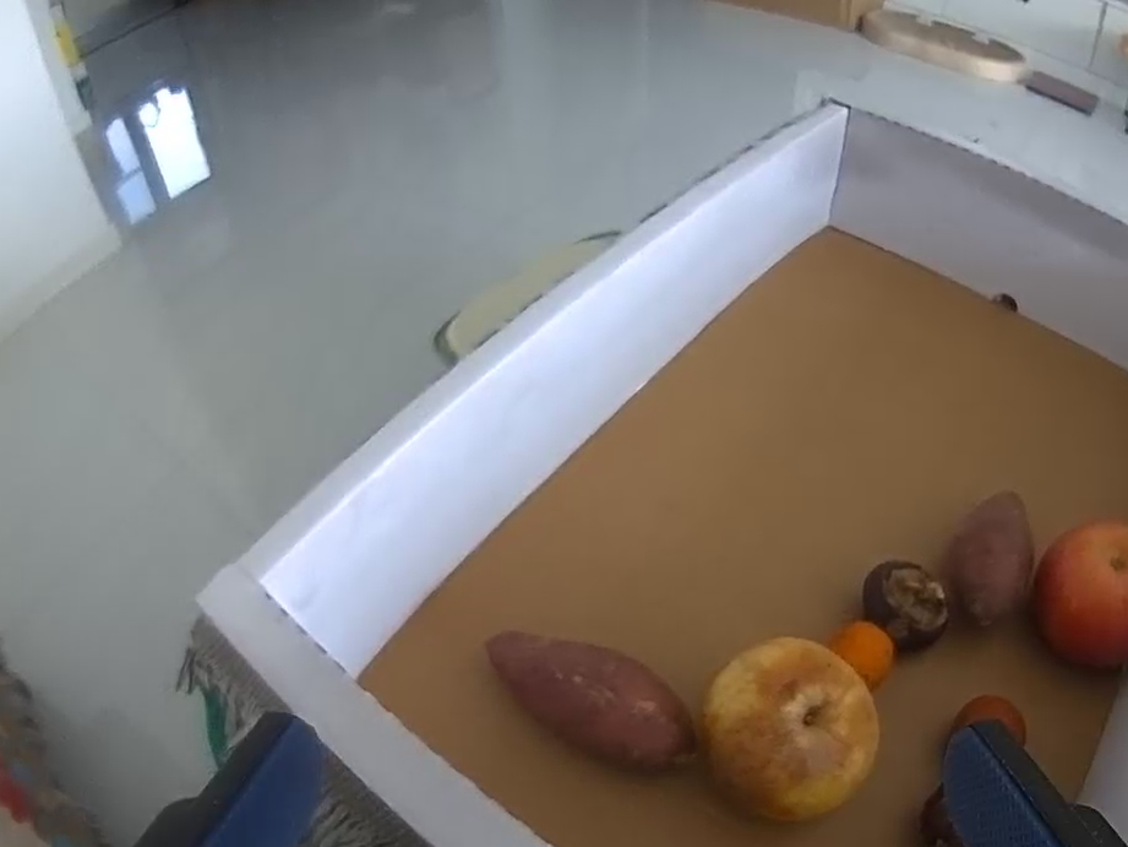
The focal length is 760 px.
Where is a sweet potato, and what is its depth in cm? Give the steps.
Pixel: (593, 698)
Opposite edges: (569, 744), (611, 650)
Size in the image = √((611 - 569)² + (744 - 650)²) = 103 px
Real size ≈ 4.0 cm
Depth = focal length · real size / size in the image = 760 · 4.0 / 103 = 29.5 cm
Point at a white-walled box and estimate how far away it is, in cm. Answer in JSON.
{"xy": [334, 581], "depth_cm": 26.6}
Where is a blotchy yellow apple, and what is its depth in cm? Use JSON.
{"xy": [791, 720], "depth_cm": 24.5}
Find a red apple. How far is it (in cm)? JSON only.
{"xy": [1104, 592], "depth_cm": 27.4}
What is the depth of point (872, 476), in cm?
37.3
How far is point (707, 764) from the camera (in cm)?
28.5
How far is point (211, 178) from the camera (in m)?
1.712
